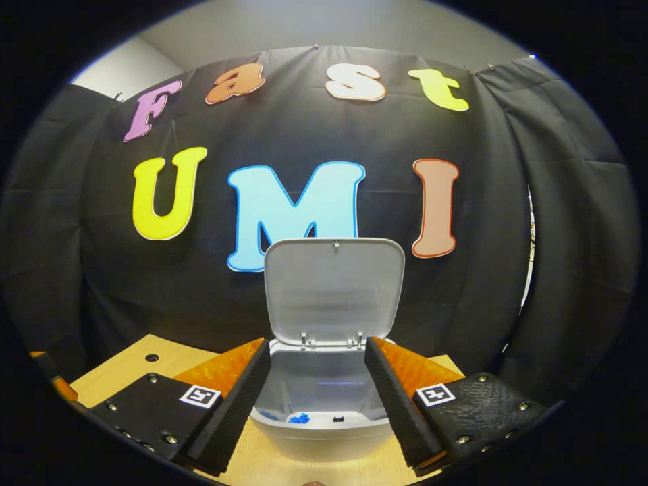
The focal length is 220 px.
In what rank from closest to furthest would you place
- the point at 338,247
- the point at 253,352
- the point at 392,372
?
the point at 392,372, the point at 253,352, the point at 338,247

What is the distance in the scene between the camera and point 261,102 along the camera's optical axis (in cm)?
48.5

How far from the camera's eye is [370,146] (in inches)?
19.31

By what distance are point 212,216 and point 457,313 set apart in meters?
0.807

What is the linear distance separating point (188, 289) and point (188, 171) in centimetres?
39.1

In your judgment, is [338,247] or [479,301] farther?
[479,301]

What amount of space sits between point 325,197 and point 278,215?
0.121 meters

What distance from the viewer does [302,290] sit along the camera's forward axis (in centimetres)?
28.4

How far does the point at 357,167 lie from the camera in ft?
1.605

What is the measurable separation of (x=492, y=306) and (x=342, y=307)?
23.40 inches

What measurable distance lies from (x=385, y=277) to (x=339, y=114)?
0.496 meters

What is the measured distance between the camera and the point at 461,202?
516mm

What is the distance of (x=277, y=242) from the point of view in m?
0.264

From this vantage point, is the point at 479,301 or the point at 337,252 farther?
the point at 479,301

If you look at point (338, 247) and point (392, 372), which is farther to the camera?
point (338, 247)

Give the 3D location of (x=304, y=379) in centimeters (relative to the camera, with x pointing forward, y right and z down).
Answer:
(30.2, -3.3, 26.7)

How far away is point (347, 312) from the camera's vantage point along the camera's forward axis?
0.975 feet

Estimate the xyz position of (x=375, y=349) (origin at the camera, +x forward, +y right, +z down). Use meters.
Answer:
(0.124, 0.035, 0.080)

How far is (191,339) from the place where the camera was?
56.3 centimetres

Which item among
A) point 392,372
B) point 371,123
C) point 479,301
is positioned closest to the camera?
point 392,372

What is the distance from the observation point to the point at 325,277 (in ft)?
0.919

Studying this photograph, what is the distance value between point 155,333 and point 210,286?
40.9 centimetres

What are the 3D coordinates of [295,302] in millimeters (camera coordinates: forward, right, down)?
(289, -40, 94)
